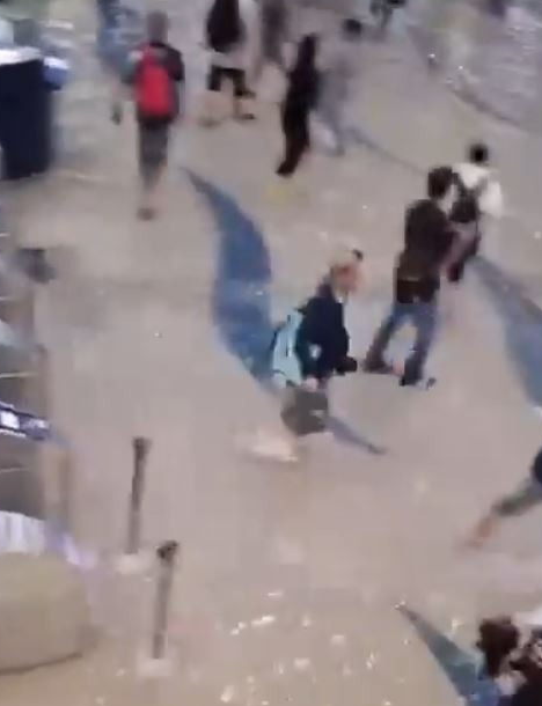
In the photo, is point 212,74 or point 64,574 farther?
point 212,74

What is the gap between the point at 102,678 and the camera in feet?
15.8

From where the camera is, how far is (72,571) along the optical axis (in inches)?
189

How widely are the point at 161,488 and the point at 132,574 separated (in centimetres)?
65

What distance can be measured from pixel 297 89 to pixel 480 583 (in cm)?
460

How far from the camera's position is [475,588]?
18.3 feet

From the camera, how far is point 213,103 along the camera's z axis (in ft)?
34.8

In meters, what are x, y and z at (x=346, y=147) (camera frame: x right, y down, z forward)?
(0.70, -1.90, 10.43)

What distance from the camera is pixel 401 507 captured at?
6.04 meters

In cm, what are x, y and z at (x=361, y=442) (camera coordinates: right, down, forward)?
(53, 52, 654)

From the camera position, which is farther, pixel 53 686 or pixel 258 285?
pixel 258 285

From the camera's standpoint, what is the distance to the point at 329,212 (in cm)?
921

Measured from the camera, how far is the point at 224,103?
422 inches

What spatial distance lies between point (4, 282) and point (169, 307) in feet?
5.35

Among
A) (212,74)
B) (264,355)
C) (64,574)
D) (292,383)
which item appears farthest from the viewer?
(212,74)

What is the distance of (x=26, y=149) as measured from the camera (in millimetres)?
9153

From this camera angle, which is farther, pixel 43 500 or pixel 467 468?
pixel 467 468

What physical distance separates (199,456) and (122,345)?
121cm

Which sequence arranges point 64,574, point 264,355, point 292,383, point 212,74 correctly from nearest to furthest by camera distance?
1. point 64,574
2. point 292,383
3. point 264,355
4. point 212,74

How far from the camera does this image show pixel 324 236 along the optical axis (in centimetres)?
882

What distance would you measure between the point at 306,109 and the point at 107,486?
13.9 ft

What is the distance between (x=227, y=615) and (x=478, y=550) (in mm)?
1420

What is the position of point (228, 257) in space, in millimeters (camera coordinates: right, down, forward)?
(-313, -708, 8357)
